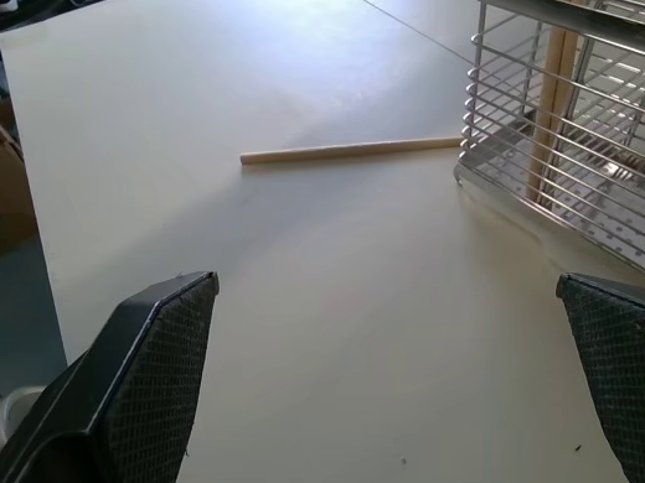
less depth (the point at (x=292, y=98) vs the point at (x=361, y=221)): The point at (x=361, y=221).
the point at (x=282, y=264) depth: 32 centimetres.
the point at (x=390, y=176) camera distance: 37 centimetres.
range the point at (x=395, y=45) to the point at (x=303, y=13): 14 centimetres.
